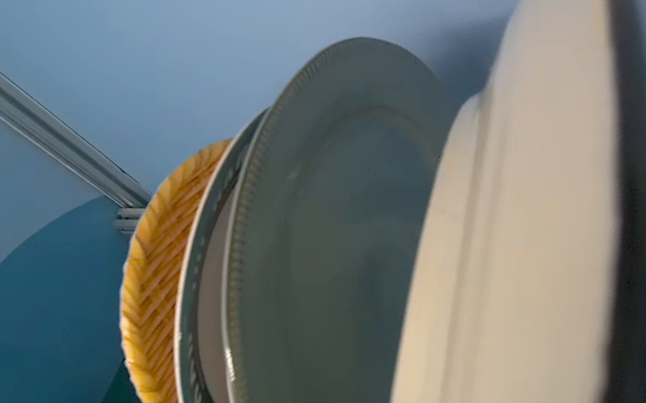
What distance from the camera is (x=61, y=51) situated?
0.60m

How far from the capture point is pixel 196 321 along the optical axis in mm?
213

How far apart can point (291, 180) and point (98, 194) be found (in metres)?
0.71

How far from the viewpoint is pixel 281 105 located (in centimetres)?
18.0

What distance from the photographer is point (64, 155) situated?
2.527 feet

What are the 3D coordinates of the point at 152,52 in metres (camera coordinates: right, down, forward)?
(-0.164, -0.139, 0.540)

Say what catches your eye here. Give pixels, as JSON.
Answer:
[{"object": "grey-green plate", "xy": [339, 275]}]

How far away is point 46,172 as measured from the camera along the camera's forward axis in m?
0.77

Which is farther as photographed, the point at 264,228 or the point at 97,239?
the point at 97,239

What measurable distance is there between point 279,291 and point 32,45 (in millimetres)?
555

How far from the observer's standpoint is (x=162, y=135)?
2.230 ft

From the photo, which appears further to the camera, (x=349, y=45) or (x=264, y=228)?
(x=349, y=45)

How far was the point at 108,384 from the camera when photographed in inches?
32.43

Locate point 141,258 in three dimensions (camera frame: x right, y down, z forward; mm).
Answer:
(-84, 25, 258)

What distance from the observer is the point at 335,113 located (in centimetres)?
21.2

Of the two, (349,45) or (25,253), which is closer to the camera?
(349,45)

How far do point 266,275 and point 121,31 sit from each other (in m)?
0.43

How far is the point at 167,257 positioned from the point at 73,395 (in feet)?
2.10
